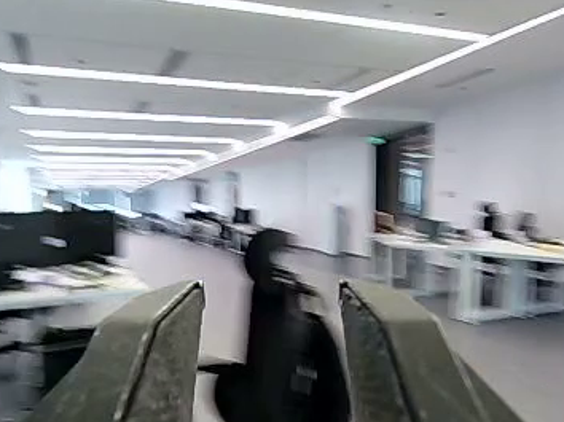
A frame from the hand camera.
Give me the depth of the point at (147, 373).
Answer: It's roughly 0.066 m from the lens.
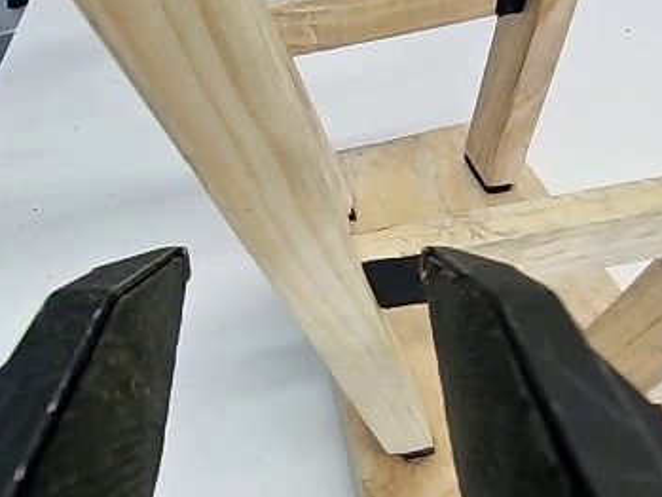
Give me the depth of the point at (418, 435).
Answer: It's roughly 0.215 m from the lens.
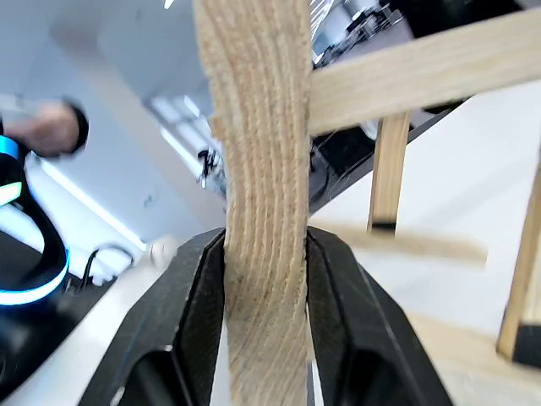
Give me the depth of the point at (300, 68).
Answer: It's roughly 0.081 m from the lens.
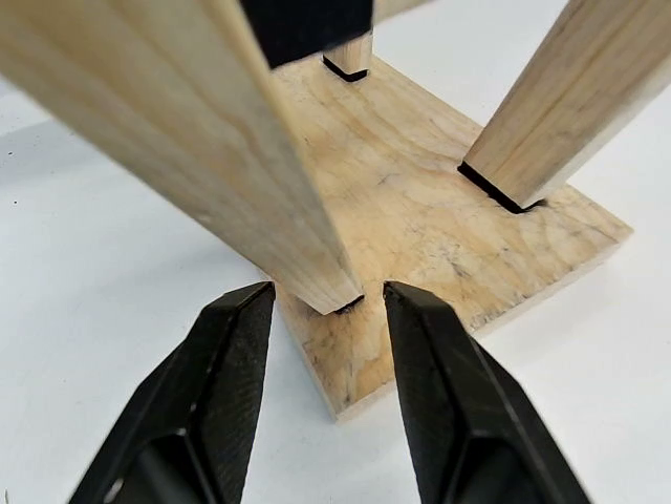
Give me the depth of the point at (640, 25).
Answer: It's roughly 0.084 m from the lens.
